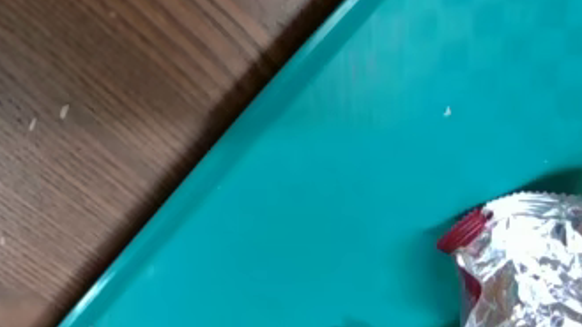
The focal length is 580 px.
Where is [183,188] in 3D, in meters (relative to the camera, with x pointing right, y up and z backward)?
(-0.044, -0.010, -0.228)

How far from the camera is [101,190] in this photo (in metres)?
0.234

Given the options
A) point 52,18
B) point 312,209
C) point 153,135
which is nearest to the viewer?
point 52,18

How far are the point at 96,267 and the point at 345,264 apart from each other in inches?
4.46

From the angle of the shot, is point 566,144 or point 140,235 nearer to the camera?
point 140,235

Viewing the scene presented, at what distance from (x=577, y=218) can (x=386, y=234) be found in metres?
0.074

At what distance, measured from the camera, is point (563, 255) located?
0.246 metres

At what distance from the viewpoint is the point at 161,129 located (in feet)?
0.752

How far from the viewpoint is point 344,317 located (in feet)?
0.916

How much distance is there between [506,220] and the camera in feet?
0.854

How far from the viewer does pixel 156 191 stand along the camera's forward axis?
0.784 feet

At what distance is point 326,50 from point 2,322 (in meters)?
0.190

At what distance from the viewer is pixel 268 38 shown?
0.731ft

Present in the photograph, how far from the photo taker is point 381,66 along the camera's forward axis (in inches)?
9.19

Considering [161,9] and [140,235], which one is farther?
[140,235]

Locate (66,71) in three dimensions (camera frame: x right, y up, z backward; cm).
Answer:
(-8.6, 3.5, -21.2)

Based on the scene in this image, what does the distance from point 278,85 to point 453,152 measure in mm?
84

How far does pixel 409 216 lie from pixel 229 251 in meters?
0.081

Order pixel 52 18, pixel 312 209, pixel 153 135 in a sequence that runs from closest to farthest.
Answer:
pixel 52 18 → pixel 153 135 → pixel 312 209

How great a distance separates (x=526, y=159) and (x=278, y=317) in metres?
0.130

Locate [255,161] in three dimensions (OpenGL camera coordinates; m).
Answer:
(-0.015, 0.001, -0.238)

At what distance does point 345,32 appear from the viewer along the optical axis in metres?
0.222

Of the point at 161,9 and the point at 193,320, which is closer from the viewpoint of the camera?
the point at 161,9
